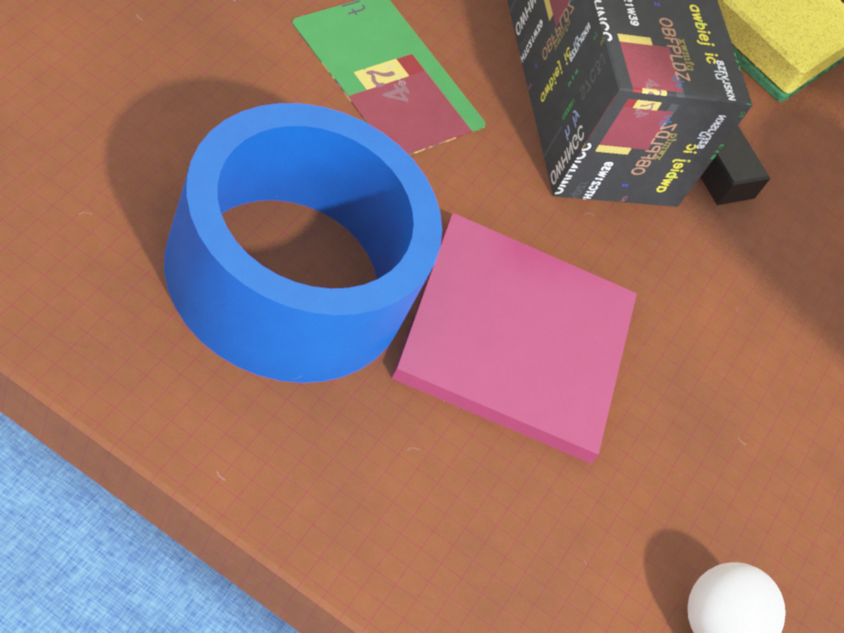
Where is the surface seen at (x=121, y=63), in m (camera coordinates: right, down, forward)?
(-0.127, -0.107, 0.636)

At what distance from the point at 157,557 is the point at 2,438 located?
0.167 m

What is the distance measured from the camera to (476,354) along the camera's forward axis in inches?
23.64

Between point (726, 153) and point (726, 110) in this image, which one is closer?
point (726, 110)

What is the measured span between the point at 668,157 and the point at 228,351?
21.9cm

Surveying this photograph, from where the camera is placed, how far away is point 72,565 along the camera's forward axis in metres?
1.232

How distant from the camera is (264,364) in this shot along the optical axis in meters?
0.566

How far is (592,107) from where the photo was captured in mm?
637

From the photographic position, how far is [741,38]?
0.753 metres

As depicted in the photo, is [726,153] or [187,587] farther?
[187,587]

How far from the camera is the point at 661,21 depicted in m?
0.646

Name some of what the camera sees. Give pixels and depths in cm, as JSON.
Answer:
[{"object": "tile", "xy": [518, 338], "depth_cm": 61.2}]

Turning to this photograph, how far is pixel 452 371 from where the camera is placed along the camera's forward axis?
1.944 feet

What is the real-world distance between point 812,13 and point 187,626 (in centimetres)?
73.6

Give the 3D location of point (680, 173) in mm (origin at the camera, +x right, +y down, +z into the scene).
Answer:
(115, -64, 670)

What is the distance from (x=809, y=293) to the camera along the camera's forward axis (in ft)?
2.261

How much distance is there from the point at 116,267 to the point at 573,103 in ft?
0.696

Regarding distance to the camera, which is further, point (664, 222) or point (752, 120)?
point (752, 120)
